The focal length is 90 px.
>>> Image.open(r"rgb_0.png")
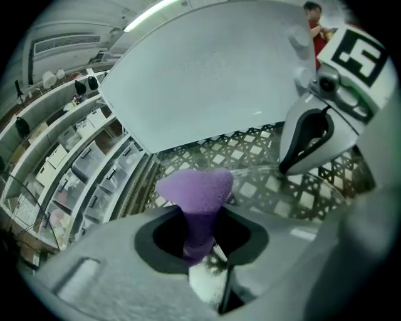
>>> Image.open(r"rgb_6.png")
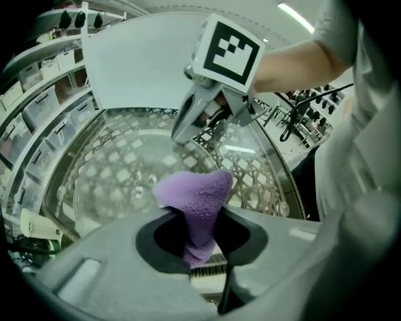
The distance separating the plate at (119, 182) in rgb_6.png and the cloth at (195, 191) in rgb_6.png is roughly 145 millimetres.
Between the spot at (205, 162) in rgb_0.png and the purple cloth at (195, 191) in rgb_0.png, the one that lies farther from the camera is the spot at (205, 162) in rgb_0.png.
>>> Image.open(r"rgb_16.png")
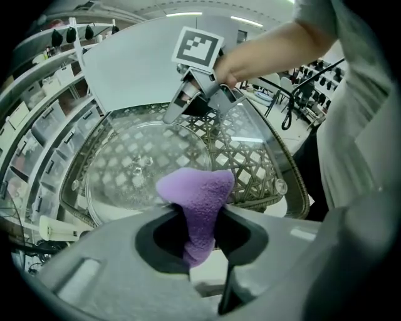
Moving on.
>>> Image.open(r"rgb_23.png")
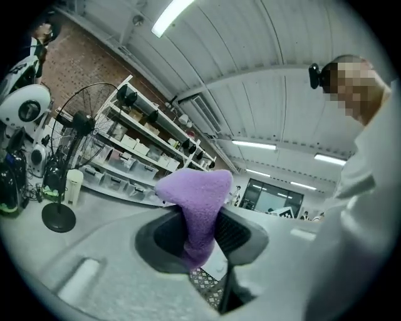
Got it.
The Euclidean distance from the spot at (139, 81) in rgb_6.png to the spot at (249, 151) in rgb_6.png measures 345 millimetres.
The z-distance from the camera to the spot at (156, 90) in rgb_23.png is 1809 millimetres.
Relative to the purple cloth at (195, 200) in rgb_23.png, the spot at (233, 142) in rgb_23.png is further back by 2491 millimetres.
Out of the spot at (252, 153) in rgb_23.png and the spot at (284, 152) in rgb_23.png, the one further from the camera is the spot at (252, 153) in rgb_23.png.
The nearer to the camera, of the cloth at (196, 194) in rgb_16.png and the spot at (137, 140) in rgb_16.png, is the cloth at (196, 194) in rgb_16.png.
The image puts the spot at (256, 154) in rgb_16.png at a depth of 200 millimetres.
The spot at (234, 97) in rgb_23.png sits 1660 millimetres from the camera.
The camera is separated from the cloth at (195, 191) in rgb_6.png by 75 millimetres.
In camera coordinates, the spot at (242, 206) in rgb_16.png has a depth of 138 millimetres.
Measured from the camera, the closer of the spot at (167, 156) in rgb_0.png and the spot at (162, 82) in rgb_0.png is the spot at (162, 82) in rgb_0.png.
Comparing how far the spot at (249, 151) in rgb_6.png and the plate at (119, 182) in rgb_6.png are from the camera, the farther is the spot at (249, 151) in rgb_6.png.
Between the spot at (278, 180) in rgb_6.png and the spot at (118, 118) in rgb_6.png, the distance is 499 millimetres.
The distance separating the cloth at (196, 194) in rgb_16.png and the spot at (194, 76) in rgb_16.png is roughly 163 millimetres.
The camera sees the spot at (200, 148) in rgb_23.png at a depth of 2404 millimetres.
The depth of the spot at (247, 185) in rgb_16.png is 161 millimetres.
